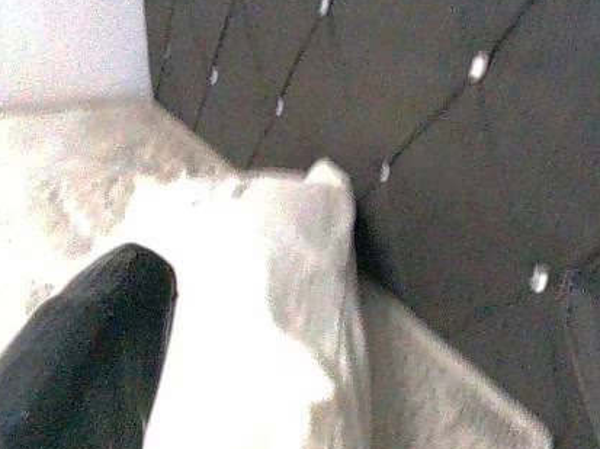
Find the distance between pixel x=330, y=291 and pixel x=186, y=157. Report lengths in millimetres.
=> 741mm
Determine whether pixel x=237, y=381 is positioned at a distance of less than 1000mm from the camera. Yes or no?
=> yes
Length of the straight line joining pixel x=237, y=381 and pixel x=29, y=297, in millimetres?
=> 479mm
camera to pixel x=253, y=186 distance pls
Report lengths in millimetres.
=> 742mm
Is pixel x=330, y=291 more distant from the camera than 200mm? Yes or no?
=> yes
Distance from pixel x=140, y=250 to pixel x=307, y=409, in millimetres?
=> 349mm
